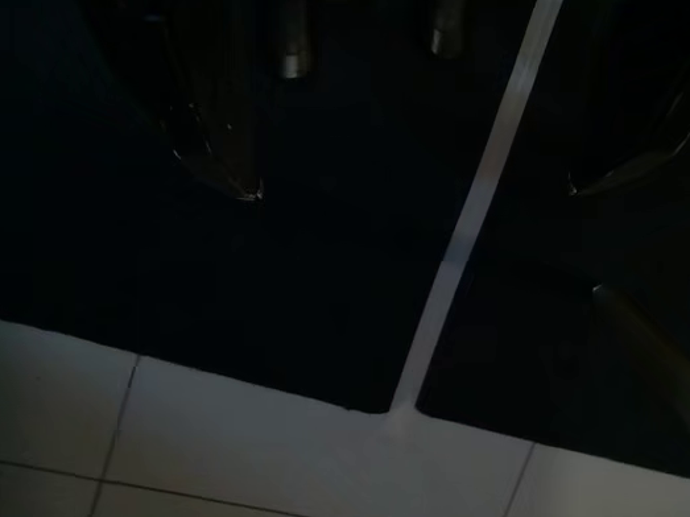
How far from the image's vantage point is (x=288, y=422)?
23.69 inches

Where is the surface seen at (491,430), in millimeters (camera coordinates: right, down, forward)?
(180, 212, 639)

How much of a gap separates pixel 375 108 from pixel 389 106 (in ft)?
0.051

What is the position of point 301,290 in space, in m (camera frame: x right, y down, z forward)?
(-0.046, 0.035, 0.568)

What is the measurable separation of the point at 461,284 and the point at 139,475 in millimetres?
416

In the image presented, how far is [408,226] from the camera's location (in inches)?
22.37

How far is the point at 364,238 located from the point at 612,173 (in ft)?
1.551

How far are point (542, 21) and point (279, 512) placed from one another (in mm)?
628

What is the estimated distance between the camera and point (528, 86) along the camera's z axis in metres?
0.555

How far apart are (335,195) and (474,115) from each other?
17.2 cm

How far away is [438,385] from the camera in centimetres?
61.5

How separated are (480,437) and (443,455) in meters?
0.051

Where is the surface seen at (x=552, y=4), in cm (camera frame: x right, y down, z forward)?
(22.0, -27.0, 54.0)

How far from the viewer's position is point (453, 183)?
56.5 centimetres

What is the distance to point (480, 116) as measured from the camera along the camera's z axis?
555 mm

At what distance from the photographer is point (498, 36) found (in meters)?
0.541

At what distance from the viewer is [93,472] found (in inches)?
23.12

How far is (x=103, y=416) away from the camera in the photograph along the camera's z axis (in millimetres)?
575
